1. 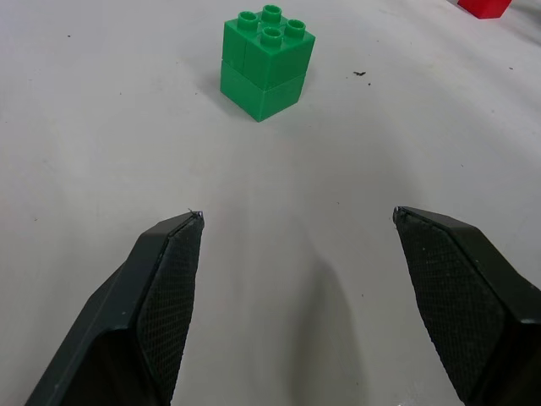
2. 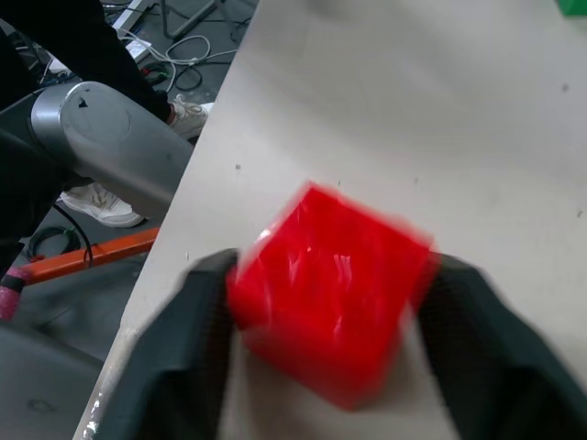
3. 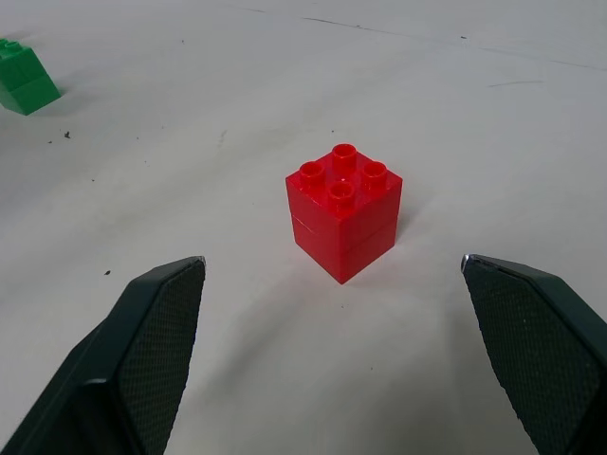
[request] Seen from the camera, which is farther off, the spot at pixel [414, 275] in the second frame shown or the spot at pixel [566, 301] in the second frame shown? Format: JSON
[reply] {"value": "spot at pixel [566, 301] in the second frame shown"}
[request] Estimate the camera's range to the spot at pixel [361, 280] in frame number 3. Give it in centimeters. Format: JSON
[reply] {"value_cm": 14.8}
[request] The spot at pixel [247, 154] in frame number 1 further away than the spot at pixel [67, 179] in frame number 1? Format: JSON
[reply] {"value": true}
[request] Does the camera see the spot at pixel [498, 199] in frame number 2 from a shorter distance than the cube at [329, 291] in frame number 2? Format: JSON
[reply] {"value": false}
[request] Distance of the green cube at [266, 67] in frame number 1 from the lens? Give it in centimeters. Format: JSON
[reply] {"value_cm": 15.7}
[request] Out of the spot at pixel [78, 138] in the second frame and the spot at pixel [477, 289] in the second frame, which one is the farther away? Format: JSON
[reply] {"value": "spot at pixel [78, 138] in the second frame"}
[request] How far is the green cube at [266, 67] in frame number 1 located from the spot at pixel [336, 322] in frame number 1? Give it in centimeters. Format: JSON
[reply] {"value_cm": 11.6}
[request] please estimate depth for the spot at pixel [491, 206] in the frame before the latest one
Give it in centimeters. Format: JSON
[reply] {"value_cm": 12.2}
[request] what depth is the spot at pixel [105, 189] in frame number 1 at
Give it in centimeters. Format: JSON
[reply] {"value_cm": 13.9}
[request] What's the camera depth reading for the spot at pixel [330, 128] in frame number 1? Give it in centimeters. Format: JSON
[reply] {"value_cm": 19.2}
